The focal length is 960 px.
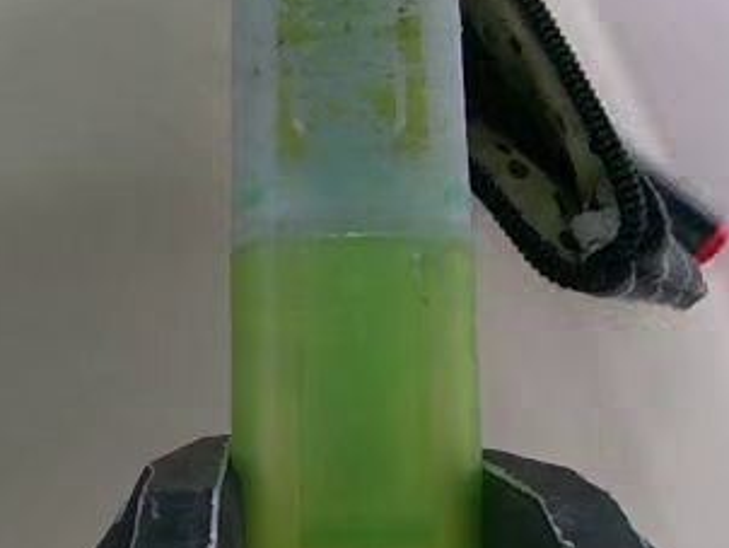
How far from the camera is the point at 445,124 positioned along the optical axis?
100mm

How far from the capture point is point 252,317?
0.094 meters

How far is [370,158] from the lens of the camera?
9.7 centimetres

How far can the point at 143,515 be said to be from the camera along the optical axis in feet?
0.245

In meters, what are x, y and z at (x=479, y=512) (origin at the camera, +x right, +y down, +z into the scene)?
(0.011, 0.023, 0.092)

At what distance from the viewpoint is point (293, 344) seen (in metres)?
0.092

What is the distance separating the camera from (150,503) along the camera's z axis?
3.03 inches

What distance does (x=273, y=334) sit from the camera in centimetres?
9.2

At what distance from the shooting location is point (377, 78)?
99 mm

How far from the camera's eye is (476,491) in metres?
0.092
